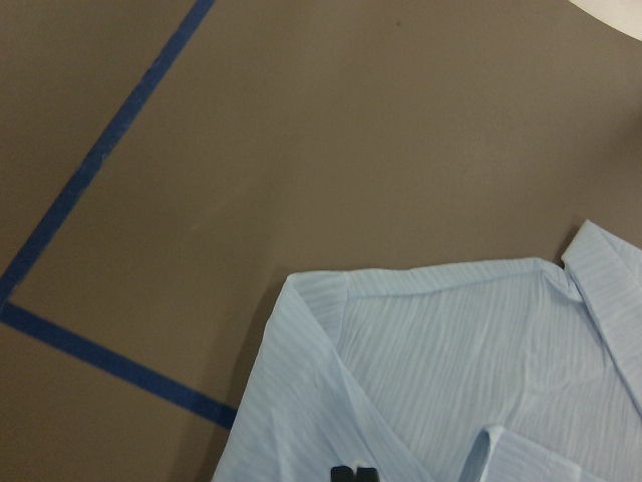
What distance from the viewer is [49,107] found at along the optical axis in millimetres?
260

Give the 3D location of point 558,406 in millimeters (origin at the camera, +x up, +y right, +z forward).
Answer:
(-101, 147, 290)

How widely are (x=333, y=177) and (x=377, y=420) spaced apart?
14.6cm

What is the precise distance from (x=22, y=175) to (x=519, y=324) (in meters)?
0.303

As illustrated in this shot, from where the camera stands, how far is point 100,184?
256mm

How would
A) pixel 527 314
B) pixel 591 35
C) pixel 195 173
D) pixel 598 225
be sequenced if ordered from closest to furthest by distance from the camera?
pixel 195 173
pixel 527 314
pixel 598 225
pixel 591 35

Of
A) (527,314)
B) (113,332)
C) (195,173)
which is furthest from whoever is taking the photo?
(527,314)

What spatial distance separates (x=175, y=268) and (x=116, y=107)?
101 mm

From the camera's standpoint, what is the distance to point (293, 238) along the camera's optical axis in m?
0.277

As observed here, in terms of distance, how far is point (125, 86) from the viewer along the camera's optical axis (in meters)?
0.274

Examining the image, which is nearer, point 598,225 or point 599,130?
point 598,225

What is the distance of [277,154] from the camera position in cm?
28.8

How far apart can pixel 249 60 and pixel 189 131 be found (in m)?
0.064

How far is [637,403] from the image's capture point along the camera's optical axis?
30.5cm

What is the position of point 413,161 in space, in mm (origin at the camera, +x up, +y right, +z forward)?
(55, 62, 313)

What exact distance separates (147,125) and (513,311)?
253 mm

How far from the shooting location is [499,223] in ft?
1.040

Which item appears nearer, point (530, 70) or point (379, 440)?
point (379, 440)

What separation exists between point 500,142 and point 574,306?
12.5 cm

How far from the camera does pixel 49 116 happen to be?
25.8cm

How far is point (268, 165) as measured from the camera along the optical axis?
0.935ft

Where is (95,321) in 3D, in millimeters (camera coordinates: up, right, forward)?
(-40, -115, 238)
